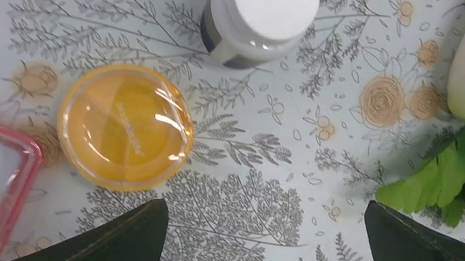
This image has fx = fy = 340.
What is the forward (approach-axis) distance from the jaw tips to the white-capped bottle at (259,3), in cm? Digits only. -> 6.3
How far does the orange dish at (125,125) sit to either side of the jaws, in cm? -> left 8.4
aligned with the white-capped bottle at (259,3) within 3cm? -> no
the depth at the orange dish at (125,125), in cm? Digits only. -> 20.2
